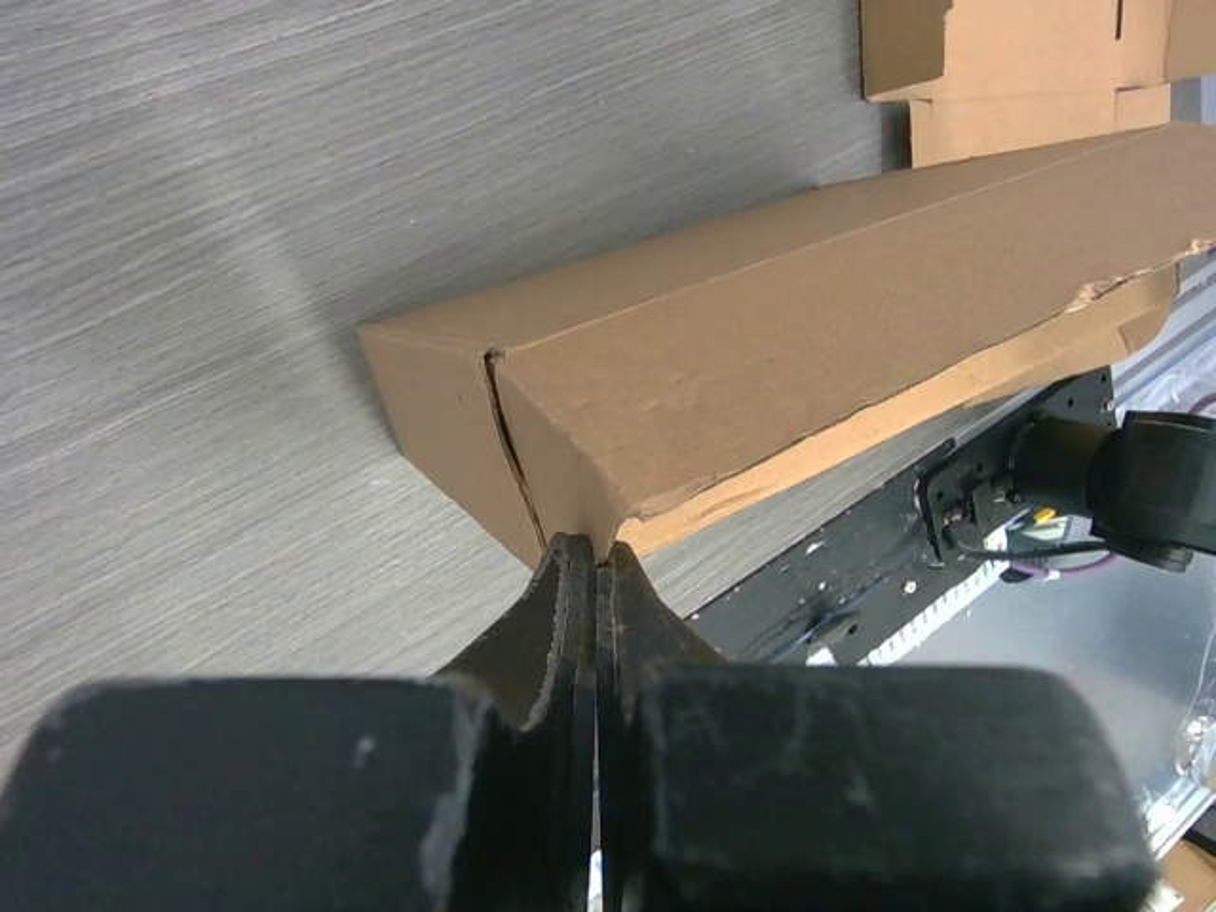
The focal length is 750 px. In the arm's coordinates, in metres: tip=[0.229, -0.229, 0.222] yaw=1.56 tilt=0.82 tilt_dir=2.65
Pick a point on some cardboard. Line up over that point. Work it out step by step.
Cardboard: at (639, 390)
Spot straight below the gripper: (421, 448)
Offset right in the image ≈ 0.009 m
Offset up in the image ≈ 0.032 m
Image right, in the arm's axes = (cos(yaw), sin(yaw)) = (cos(1.56), sin(1.56)) = (0.011, 1.000)
Image up, in the arm's axes = (-sin(yaw), cos(yaw)) = (-1.000, 0.011)
Move = offset right × image right + offset up × image up = 0.009 × (0.011, 1.000) + 0.032 × (-1.000, 0.011) = (-0.032, 0.009) m
New position = tip + move = (0.229, -0.229) + (-0.032, 0.009) = (0.197, -0.220) m
Distance to move = √((-0.032)² + 0.009²) = 0.033 m
Lined up before moving (within 0.02 m)? 0.033 ≥ 0.02, so no
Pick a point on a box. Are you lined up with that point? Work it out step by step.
Box: at (952, 132)
Spot straight below the gripper: (421, 448)
Offset right in the image ≈ 0.334 m
Offset up in the image ≈ 0.161 m
Image right, in the arm's axes = (cos(yaw), sin(yaw)) = (cos(1.56), sin(1.56)) = (0.011, 1.000)
Image up, in the arm's axes = (-sin(yaw), cos(yaw)) = (-1.000, 0.011)
Move = offset right × image right + offset up × image up = 0.334 × (0.011, 1.000) + 0.161 × (-1.000, 0.011) = (-0.157, 0.336) m
New position = tip + move = (0.229, -0.229) + (-0.157, 0.336) = (0.072, 0.107) m
Distance to move = √((-0.157)² + 0.336²) = 0.371 m
Lined up (within 0.02 m)? 0.371 ≥ 0.02, so no
